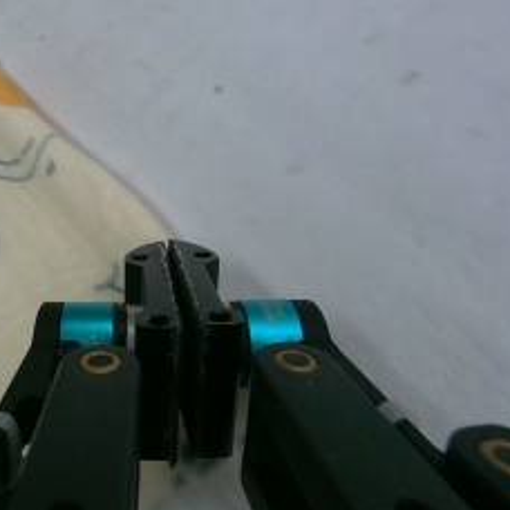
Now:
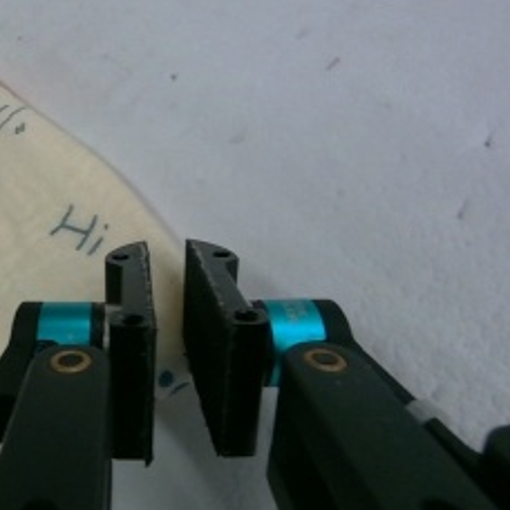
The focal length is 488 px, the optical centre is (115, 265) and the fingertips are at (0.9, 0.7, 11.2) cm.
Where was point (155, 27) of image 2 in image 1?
[195, 28]
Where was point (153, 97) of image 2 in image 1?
[194, 113]
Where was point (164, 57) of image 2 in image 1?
[206, 64]
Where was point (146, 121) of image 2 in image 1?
[188, 145]
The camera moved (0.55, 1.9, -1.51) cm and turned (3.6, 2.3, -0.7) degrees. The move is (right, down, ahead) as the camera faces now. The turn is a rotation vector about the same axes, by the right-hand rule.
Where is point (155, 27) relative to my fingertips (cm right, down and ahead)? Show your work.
In image 1: (195, 28)
Lens distortion: small
With the camera's turn undone = (195, 28) rotated by (-3.6, -2.3, 0.7) degrees = (176, 67)
Disparity in y = 67 - 27 = 40 px
Pixels from centre = 67 - 265 = -198 px
Depth = (focal length * move down - pixels from centre * move ahead) / disparity = (488 * 1.9 - (-198) * (-1.51)) / 40 = (927.2 - 298.98) / 40 = 628.22 / 40 = 15.7 cm
Right of the camera = (x - centre x) * depth / focal length = (155 - 115) * 15.7 / 488 = 1.3 cm
Down from the camera = (y - centre y) * depth / focal length = (27 - 265) * 15.7 / 488 = -7.7 cm
Offset = (right, down, depth) - fingertips = (1.3, -7.7, 15.7) - (0.9, 0.7, 11.2) = (0.4, -8.4, 4.5) cm
Is that point where the fingertips would close? no
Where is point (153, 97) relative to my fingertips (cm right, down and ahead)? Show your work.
In image 1: (194, 113)
Lens distortion: small
With the camera's turn undone = (194, 113) rotated by (-3.6, -2.3, 0.7) degrees = (174, 148)
Disparity in y = 148 - 97 = 51 px
Pixels from centre = 148 - 265 = -117 px
Depth = (focal length * move down - pixels from centre * move ahead) / disparity = (488 * 1.9 - (-117) * (-1.51)) / 51 = (927.2 - 176.67) / 51 = 750.53 / 51 = 14.7 cm
Right of the camera = (x - centre x) * depth / focal length = (153 - 115) * 14.7 / 488 = 1.1 cm
Down from the camera = (y - centre y) * depth / focal length = (97 - 265) * 14.7 / 488 = -5.1 cm
Offset = (right, down, depth) - fingertips = (1.1, -5.1, 14.7) - (0.9, 0.7, 11.2) = (0.2, -5.8, 3.5) cm
Is that point where the fingertips would close? no
